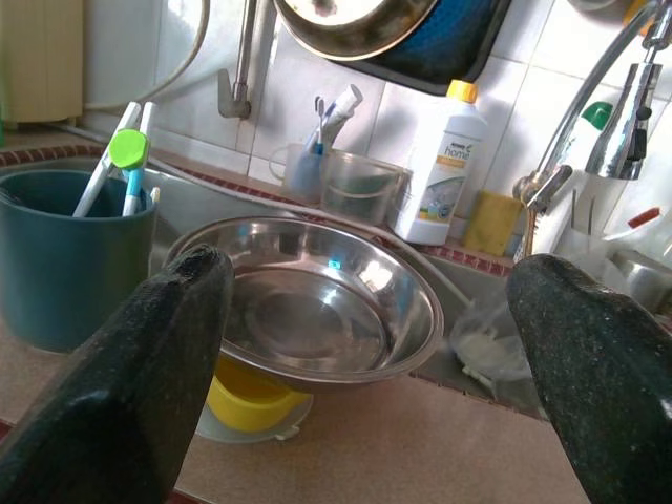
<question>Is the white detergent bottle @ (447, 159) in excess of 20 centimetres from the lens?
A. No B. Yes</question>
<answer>B</answer>
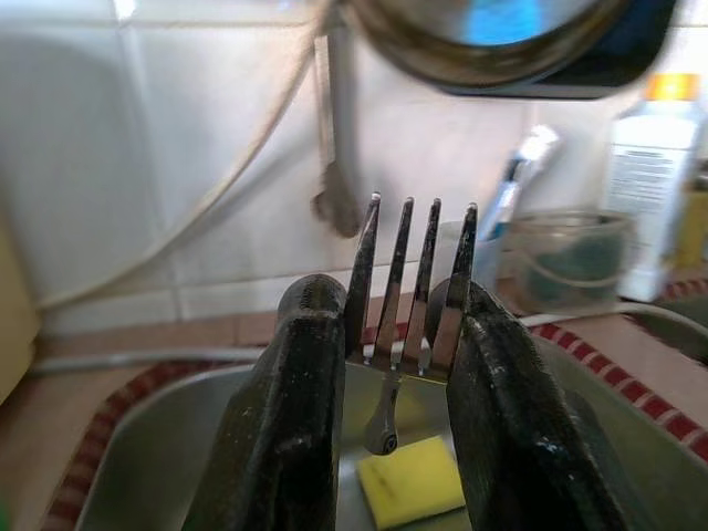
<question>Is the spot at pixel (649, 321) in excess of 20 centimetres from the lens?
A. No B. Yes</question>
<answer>B</answer>
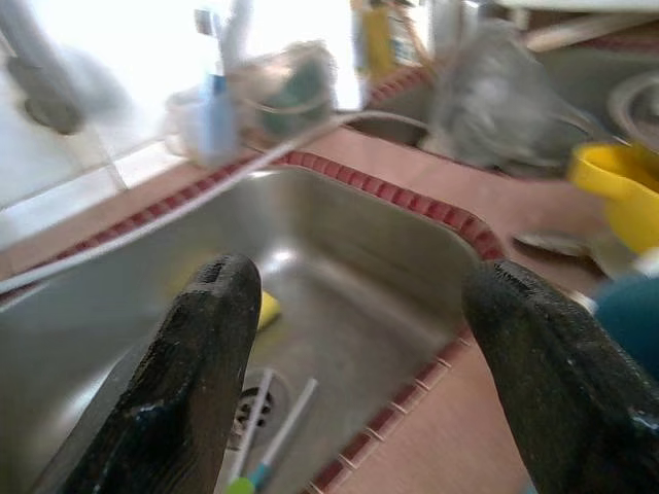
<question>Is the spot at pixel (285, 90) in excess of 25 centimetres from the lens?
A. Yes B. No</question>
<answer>A</answer>
